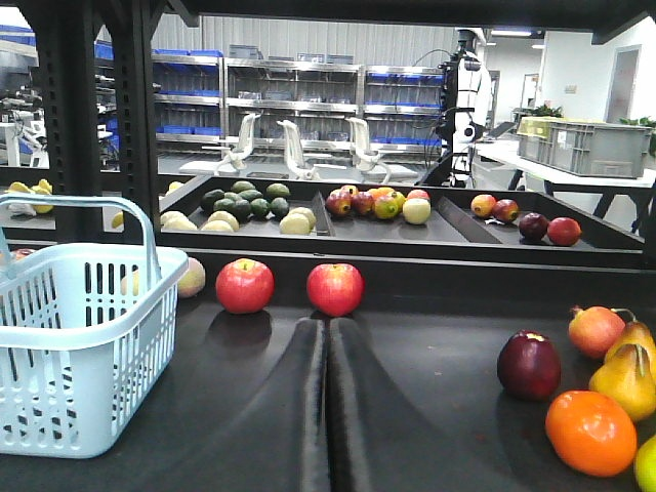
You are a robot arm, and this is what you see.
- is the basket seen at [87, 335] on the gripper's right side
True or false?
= False.
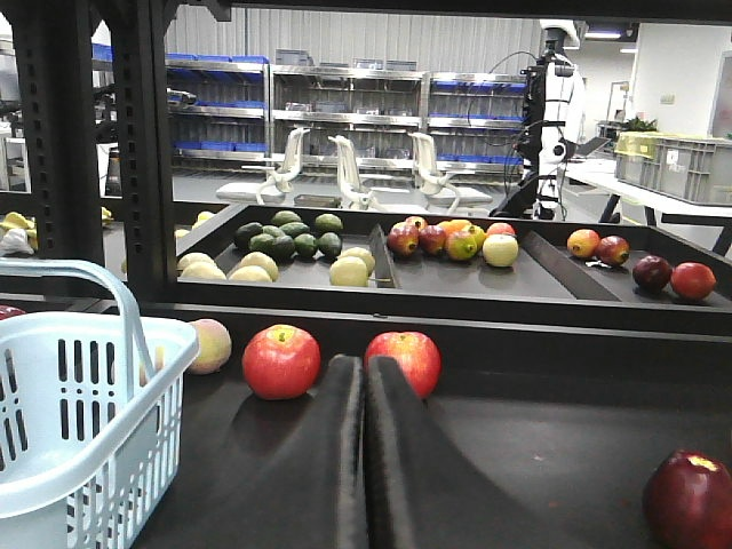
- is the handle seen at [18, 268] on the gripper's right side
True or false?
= False.
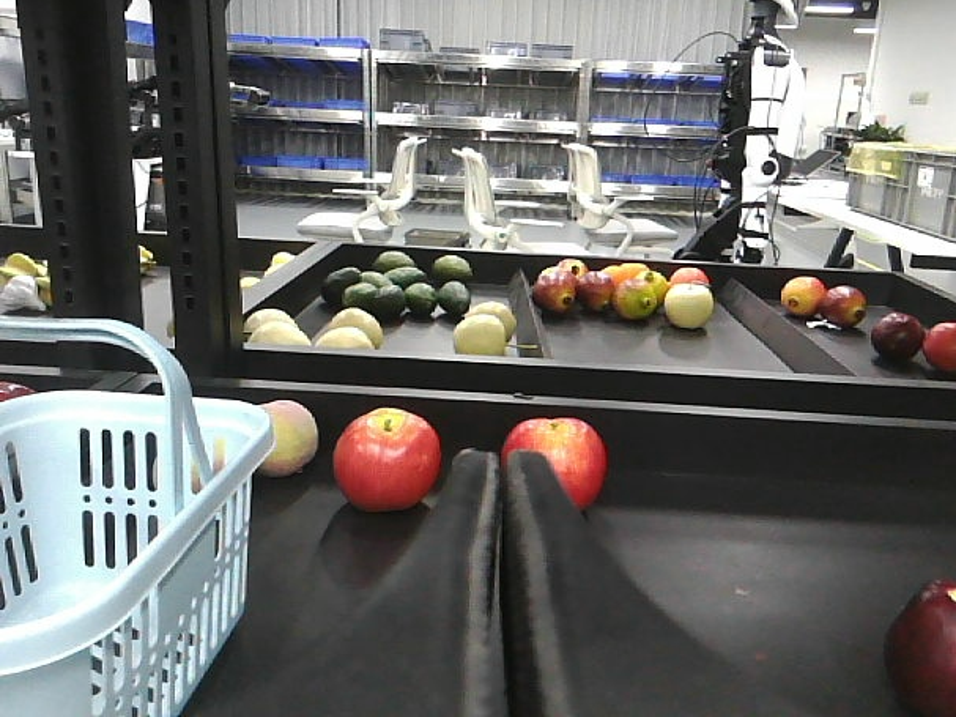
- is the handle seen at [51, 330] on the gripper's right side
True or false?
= False.
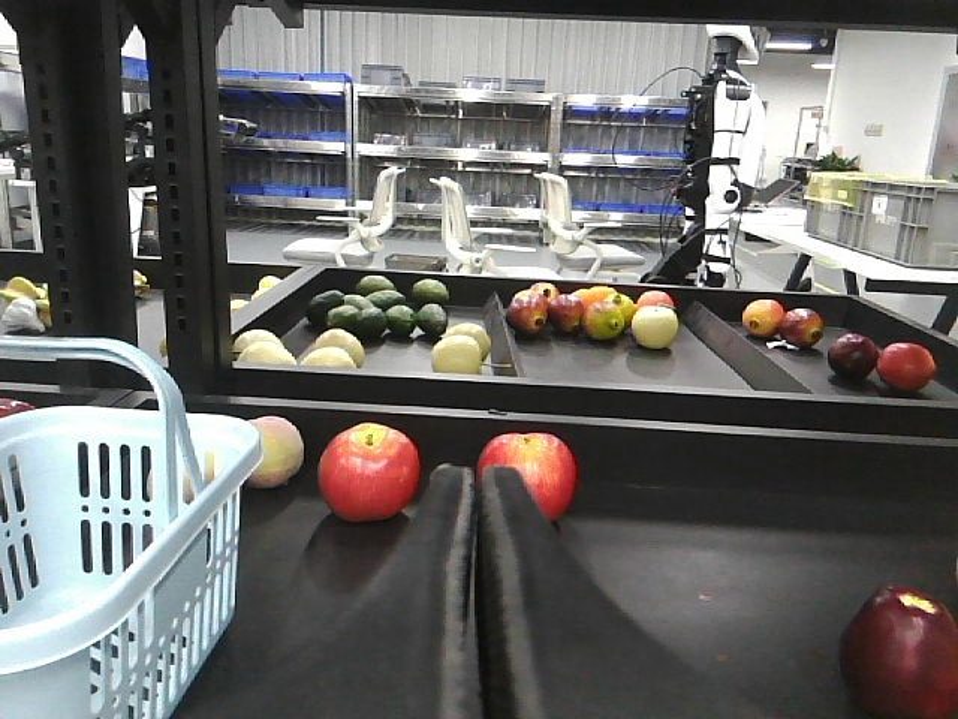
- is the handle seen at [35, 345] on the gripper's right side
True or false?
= False.
